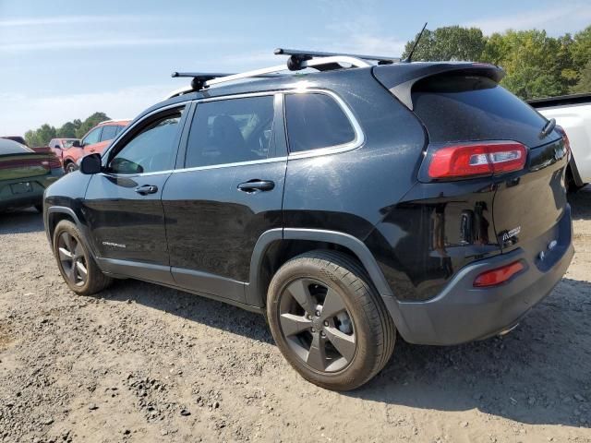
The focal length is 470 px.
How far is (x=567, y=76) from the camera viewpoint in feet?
221

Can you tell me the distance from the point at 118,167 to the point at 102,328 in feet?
4.37

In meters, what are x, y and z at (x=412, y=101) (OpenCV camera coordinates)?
(0.58, -0.60, 2.33)

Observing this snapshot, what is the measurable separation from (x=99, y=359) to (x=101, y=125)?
11.2 m

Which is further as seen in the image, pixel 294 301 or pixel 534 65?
pixel 534 65

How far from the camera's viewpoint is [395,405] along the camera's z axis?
2.53m

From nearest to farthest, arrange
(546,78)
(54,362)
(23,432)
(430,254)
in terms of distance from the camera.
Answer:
(430,254)
(23,432)
(54,362)
(546,78)

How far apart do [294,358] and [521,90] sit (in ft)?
215

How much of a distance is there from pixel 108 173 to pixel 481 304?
3151 millimetres

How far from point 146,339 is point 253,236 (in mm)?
1404

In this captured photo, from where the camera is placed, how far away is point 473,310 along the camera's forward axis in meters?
2.16

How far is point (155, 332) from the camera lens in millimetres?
3635

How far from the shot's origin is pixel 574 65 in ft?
229

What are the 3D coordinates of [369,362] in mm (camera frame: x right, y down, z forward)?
(388, 734, 2430)

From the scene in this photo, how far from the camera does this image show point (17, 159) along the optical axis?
834 cm

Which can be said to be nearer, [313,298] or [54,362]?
[313,298]

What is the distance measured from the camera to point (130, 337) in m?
3.58

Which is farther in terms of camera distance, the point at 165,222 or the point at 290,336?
the point at 165,222

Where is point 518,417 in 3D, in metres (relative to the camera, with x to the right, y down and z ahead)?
(1.12, 0.99, 2.35)

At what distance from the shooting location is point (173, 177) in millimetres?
3320

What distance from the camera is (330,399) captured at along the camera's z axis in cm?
262

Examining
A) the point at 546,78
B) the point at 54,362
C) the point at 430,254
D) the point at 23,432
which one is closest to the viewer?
the point at 430,254

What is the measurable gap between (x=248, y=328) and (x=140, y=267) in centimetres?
100
